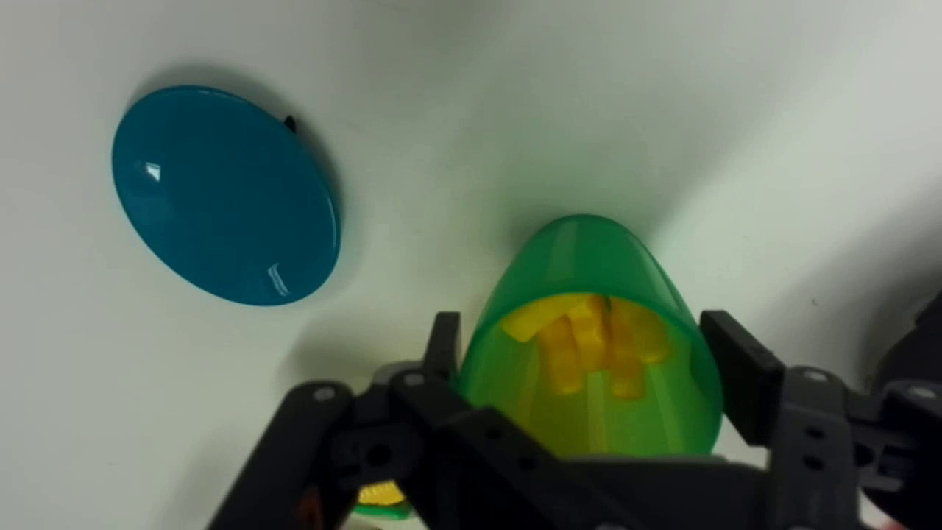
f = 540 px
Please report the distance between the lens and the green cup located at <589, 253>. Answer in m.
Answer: 0.16 m
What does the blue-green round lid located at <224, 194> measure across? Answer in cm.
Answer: 10 cm
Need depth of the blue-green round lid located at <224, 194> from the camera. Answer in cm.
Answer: 22 cm
